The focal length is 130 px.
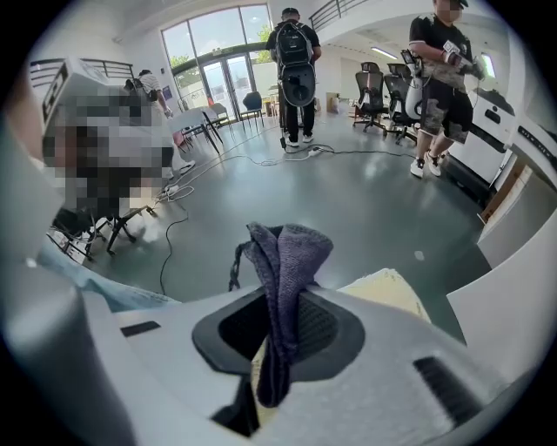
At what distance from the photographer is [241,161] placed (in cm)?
138.7

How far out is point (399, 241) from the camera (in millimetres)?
531

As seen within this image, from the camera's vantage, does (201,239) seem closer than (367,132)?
Yes

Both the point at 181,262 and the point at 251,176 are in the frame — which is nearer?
the point at 181,262

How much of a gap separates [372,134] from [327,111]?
11.230 feet

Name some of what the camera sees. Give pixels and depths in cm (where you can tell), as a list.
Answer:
- seat [383,293]
- cloth [283,253]: 9.6 cm

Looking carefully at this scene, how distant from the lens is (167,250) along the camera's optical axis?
69.6 centimetres

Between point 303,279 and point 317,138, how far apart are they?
2002 mm

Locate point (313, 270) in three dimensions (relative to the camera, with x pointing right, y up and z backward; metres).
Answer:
(0.026, -0.040, -0.094)

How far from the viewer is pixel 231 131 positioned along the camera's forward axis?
2782mm

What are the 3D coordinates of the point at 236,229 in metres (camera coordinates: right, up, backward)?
(-0.254, -0.067, -0.740)

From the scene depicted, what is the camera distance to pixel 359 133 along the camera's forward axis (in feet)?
5.552

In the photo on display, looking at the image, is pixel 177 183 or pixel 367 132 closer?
pixel 177 183

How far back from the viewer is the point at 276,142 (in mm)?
1672

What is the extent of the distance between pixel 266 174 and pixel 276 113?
388.6cm

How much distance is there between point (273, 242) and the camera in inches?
4.00

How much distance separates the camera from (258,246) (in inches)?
4.03

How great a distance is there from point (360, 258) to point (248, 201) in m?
0.753
